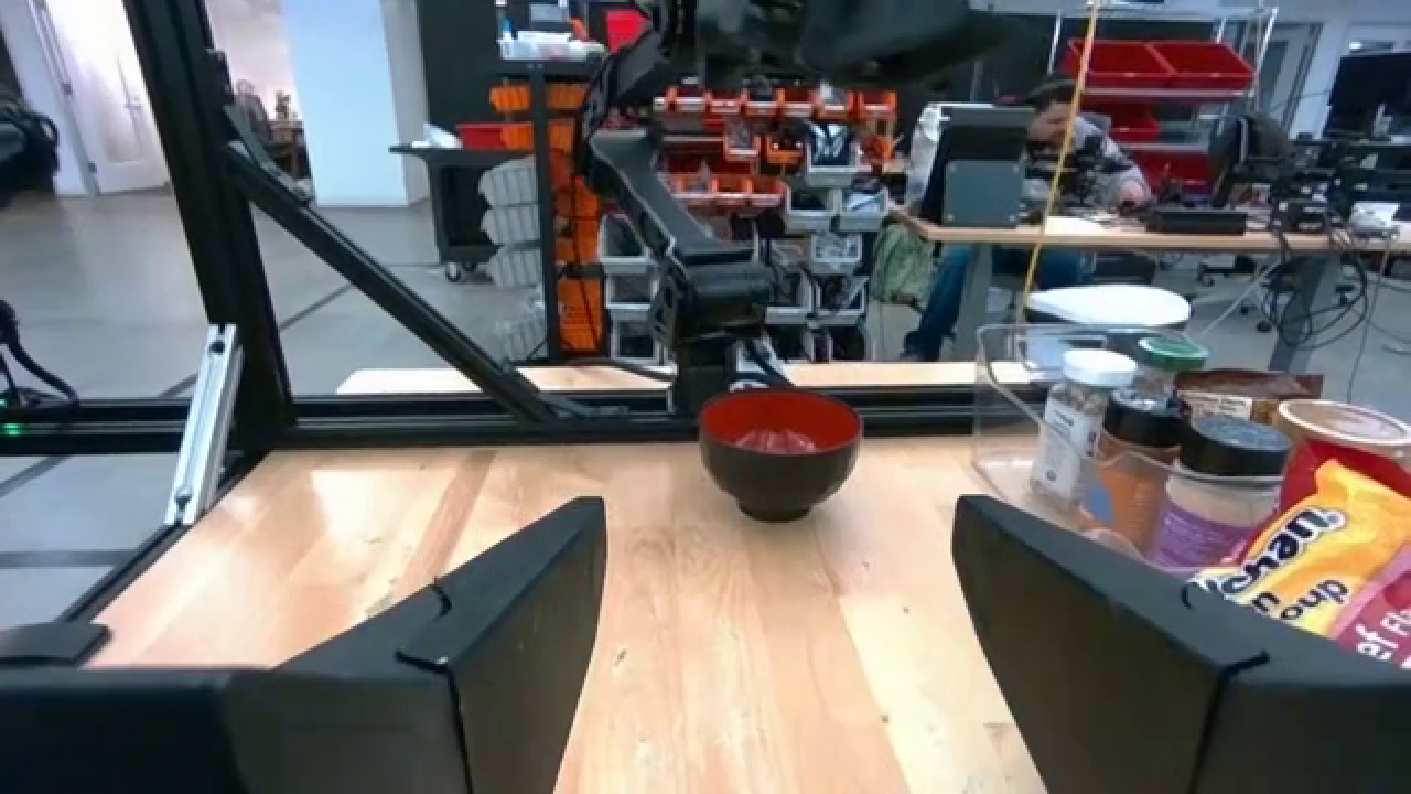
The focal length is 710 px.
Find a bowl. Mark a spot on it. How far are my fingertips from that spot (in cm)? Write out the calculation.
Where the fingertips would meet: pixel (779, 521), depth ≈ 10.9 cm
Bowl: pixel (781, 433), depth ≈ 53.7 cm
Forward = object depth - fingertip depth = 53.7 - 10.9 = 42.8 cm
Right of the fingertips ≈ 4.3 cm
Down from the fingertips ≈ 0.6 cm
Total distance = √(forward² + right² + down²) = √(42.8² + 4.3² + 0.6²) = 43.0 cm
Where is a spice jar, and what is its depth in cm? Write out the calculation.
Location: (1099, 371)
Edges: (1042, 493), (1105, 352)
Size in the image = √((1105 - 1042)² + (493 - 352)²) = 154 px
Real size ≈ 10.7 cm
Distance = focal length × real size / size in the image = 710 × 10.7 / 154 = 49.3 cm
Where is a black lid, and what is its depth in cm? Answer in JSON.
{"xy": [1231, 448], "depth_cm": 35.5}
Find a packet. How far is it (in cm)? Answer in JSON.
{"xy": [1231, 393], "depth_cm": 42.4}
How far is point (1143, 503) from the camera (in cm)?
40.3
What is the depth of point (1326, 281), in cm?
241.4
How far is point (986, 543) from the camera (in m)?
0.095
